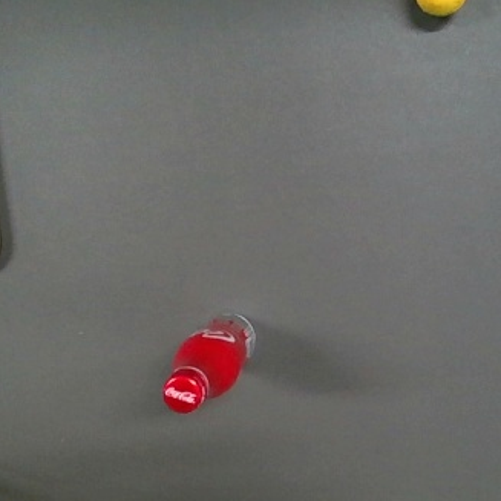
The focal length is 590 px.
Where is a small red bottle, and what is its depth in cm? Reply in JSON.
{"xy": [209, 362], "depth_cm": 44.4}
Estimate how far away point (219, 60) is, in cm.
53.9
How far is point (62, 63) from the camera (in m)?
0.546
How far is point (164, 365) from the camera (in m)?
0.589
